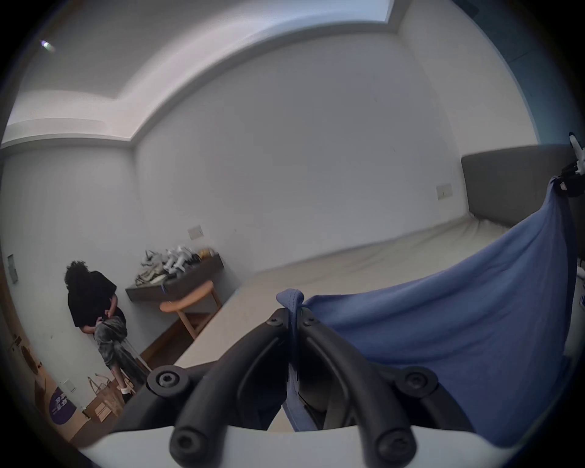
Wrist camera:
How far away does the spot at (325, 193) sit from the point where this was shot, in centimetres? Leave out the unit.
120.1
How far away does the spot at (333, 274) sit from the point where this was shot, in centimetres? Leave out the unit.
99.1
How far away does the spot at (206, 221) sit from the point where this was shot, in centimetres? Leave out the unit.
142.7
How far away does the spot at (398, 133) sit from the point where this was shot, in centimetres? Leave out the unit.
99.1
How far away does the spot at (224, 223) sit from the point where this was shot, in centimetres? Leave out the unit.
139.9
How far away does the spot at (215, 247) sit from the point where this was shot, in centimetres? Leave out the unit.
147.3
